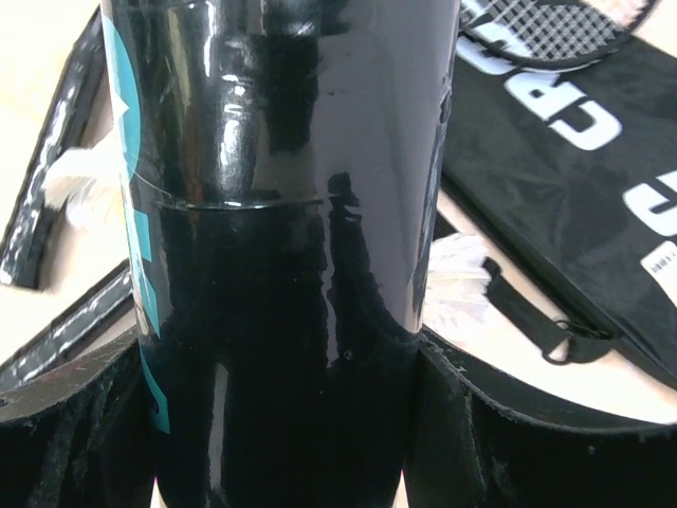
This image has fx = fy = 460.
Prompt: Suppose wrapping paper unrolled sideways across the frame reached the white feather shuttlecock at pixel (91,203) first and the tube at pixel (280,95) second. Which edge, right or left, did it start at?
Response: left

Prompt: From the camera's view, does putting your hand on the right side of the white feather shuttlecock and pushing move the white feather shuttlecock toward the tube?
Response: no

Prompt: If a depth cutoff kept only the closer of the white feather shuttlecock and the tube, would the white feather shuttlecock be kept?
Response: no

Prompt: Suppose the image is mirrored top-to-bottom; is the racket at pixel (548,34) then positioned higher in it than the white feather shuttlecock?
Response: no

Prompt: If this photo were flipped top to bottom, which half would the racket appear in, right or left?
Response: right

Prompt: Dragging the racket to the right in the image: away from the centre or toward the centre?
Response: away from the centre

